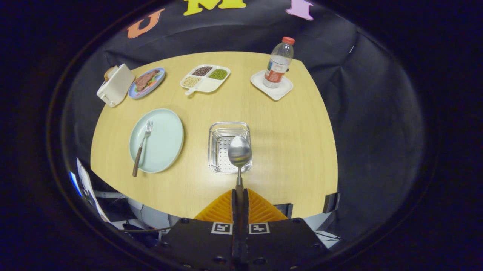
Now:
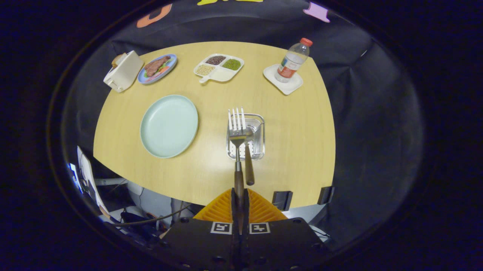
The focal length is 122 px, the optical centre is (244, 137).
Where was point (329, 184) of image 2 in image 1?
[334, 191]
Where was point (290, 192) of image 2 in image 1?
[290, 205]
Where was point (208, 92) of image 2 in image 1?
[195, 103]
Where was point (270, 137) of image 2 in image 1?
[262, 146]
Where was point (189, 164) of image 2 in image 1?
[178, 179]
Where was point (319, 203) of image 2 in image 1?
[324, 212]
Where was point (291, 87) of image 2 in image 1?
[281, 92]
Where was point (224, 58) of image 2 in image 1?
[210, 68]
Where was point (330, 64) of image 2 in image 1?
[320, 66]
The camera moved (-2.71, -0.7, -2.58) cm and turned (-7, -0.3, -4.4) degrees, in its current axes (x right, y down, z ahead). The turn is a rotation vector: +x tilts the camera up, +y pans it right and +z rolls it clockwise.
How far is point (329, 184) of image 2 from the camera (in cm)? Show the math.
In image 1: (334, 191)
Lens distortion: too large to triangulate
Depth by eye: about 32.6 cm
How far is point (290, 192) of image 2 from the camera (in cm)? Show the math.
In image 1: (290, 205)
Lens distortion: too large to triangulate
Depth by eye: about 28.5 cm
